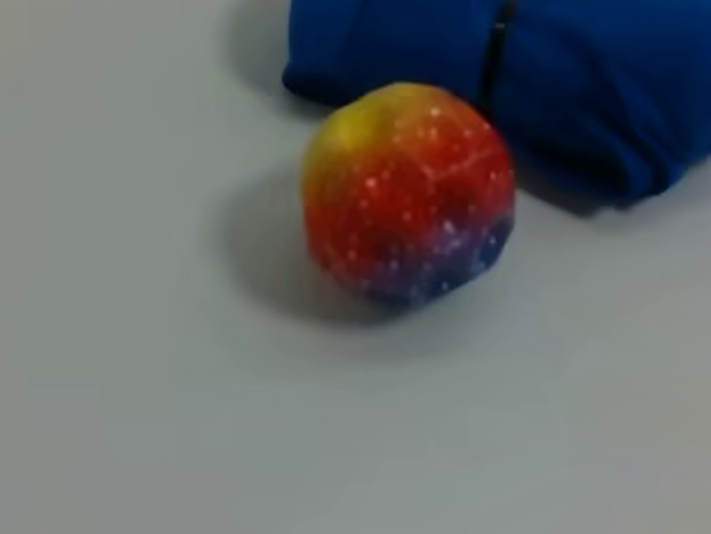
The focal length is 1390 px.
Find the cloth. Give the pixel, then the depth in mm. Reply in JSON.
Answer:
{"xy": [528, 63], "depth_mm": 439}

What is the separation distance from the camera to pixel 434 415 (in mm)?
407

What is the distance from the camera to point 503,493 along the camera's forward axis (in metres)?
0.39

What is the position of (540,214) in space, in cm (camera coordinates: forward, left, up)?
(45.9, -6.1, 1.7)

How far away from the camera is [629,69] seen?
1.406 feet

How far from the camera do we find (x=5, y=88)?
0.50 m

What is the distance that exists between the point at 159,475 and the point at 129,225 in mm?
99

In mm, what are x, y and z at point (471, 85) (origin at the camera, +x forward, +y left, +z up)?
(451, -38, 59)

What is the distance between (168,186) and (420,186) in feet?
0.37

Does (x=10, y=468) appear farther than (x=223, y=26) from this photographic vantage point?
No

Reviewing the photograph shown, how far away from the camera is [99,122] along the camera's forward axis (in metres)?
0.49

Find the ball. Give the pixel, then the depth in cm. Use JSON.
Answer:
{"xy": [407, 195], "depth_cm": 39.1}

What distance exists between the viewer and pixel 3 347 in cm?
42.1

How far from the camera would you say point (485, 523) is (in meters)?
0.38

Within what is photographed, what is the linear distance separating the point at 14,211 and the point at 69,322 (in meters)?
0.05

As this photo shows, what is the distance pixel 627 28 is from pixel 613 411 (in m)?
0.12

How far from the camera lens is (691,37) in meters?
0.43
